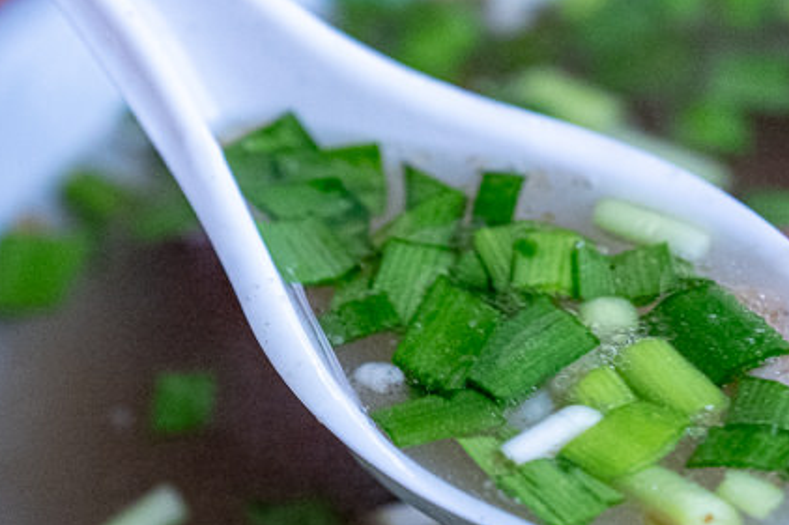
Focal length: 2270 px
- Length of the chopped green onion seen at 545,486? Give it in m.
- 0.013m
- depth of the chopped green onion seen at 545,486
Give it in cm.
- 18.2cm
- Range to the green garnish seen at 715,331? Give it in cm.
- 18.9cm
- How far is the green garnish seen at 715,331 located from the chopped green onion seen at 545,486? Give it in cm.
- 2.0cm
